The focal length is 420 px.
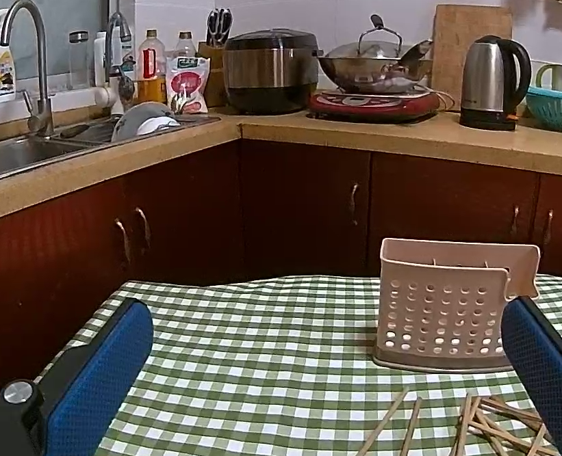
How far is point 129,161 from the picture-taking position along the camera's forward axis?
768mm

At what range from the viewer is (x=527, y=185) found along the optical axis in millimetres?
733

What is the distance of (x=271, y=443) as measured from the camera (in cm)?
38.2

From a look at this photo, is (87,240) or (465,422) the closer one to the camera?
(465,422)

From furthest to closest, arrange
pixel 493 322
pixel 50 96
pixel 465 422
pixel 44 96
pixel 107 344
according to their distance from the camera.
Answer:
pixel 50 96 > pixel 44 96 > pixel 493 322 > pixel 465 422 > pixel 107 344

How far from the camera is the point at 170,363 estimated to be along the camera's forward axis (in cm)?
49.8

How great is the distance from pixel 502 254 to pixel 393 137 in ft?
1.511

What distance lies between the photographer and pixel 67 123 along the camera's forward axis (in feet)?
3.720

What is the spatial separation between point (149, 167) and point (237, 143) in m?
0.297

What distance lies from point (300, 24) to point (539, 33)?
86.5cm

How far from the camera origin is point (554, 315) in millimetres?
521

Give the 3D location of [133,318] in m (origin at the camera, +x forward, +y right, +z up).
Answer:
(0.108, -0.040, -0.025)

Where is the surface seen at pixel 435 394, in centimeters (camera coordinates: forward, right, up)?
(42.5, 16.7, -19.1)

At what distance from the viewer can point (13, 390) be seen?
2.88 inches

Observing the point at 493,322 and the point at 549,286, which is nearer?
the point at 493,322

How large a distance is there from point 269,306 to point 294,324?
57mm

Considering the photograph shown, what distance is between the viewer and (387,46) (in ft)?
3.076

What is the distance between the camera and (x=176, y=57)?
1236 millimetres

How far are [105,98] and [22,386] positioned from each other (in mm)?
1294

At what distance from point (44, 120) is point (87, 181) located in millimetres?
477

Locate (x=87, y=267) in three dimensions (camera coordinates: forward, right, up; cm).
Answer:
(72.9, -36.0, -8.0)

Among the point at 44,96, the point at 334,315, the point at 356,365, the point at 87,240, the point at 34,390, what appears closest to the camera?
the point at 34,390

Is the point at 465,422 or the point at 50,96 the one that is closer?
the point at 465,422
